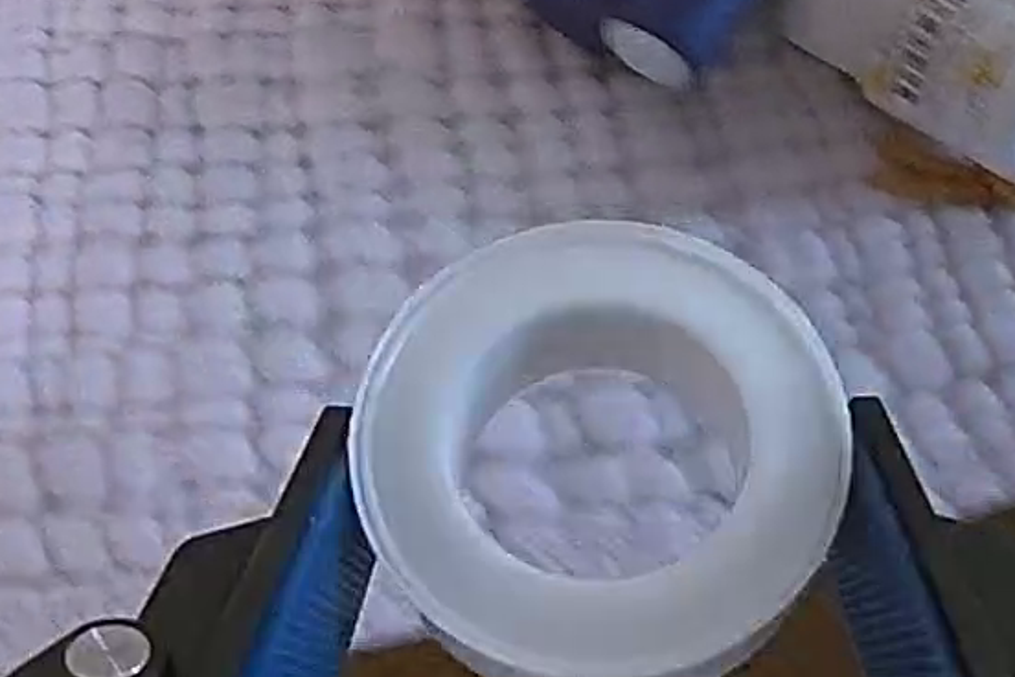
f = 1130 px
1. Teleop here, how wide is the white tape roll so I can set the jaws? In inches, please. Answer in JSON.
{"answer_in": 2.0}
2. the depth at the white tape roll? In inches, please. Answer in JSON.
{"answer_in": 4.7}
